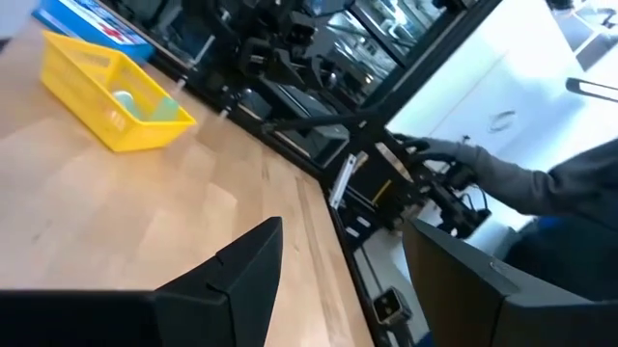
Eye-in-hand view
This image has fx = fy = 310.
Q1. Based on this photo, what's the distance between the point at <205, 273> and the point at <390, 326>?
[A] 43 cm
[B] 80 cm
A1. [A] 43 cm

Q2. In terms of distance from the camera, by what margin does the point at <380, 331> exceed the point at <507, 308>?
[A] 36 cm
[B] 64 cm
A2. [A] 36 cm

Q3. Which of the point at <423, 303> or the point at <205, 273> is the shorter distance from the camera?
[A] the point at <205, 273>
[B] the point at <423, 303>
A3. [A] the point at <205, 273>

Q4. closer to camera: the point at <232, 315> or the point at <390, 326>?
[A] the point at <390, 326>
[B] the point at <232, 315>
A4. [B] the point at <232, 315>

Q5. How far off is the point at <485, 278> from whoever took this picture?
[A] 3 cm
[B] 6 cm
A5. [B] 6 cm

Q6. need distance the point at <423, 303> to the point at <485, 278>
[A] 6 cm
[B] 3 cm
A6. [B] 3 cm

